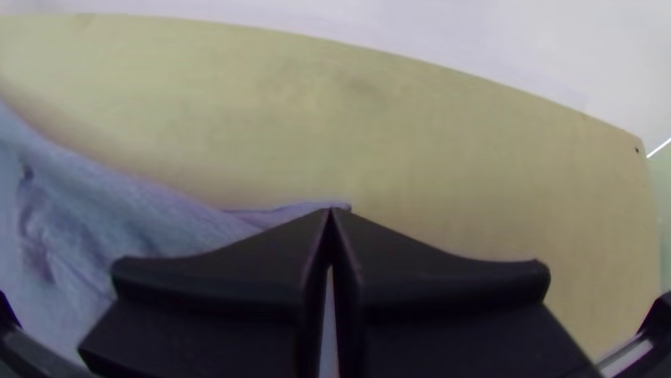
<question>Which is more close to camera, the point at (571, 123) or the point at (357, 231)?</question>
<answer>the point at (357, 231)</answer>
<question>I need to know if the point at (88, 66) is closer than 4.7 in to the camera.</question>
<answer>no</answer>
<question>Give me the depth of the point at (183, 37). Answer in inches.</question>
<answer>about 8.1 in</answer>
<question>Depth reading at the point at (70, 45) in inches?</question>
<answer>about 7.8 in</answer>
